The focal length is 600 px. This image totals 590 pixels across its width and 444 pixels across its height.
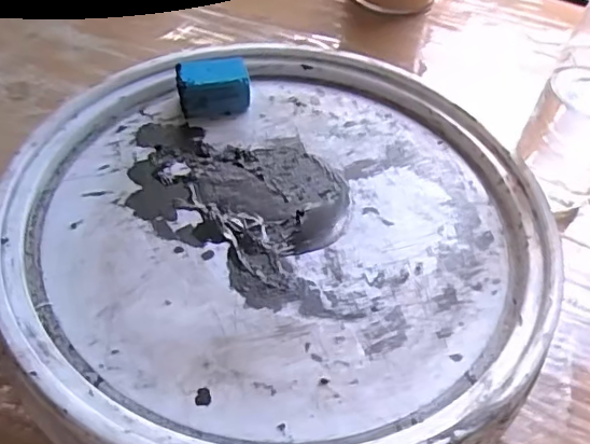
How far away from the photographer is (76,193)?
33.5 centimetres

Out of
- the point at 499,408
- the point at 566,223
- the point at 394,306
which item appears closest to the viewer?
the point at 499,408

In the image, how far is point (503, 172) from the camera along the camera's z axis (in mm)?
359

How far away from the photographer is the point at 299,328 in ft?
0.943

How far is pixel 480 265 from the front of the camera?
321 mm

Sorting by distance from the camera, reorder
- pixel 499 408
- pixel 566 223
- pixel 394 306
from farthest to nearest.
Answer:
1. pixel 566 223
2. pixel 394 306
3. pixel 499 408

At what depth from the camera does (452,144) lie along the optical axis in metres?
0.386

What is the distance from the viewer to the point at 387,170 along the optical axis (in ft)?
1.201

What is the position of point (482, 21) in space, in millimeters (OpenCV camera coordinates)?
(170, -181, 542)

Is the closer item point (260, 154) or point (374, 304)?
point (374, 304)

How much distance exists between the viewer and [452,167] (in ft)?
1.217

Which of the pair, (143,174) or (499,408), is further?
(143,174)

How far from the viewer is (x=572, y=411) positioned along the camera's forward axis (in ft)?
0.961

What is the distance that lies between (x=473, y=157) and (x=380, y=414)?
0.183 metres

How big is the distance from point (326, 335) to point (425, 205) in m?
0.108

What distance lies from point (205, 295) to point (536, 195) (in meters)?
0.194

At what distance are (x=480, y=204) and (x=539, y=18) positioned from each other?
0.918ft

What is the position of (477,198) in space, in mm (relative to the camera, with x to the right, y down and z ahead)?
(108, -14, 355)

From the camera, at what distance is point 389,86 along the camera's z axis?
1.348 ft

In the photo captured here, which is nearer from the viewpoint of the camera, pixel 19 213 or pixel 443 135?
pixel 19 213

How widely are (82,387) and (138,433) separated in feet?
0.110

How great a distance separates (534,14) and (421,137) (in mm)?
248

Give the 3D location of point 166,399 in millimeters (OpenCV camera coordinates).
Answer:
(-55, 76, 258)
